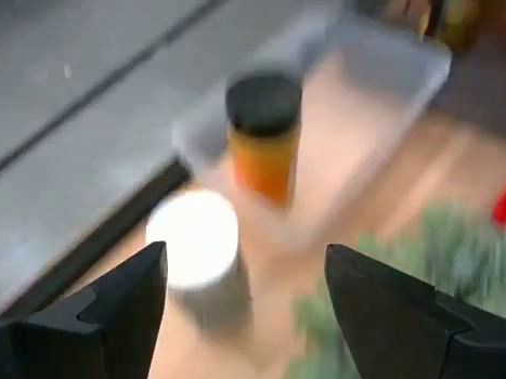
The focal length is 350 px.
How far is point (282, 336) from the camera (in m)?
0.236
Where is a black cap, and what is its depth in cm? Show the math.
Pixel: (263, 92)
Endpoints: (225, 103), (300, 103)
Size in pixels = 300 - 225 = 75 px
Physical size ≈ 4.2 cm
Distance from the camera = focal length · physical size / size in pixels = 350 · 4.2 / 75 = 19.6 cm
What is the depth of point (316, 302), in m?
0.181
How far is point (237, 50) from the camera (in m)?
1.705
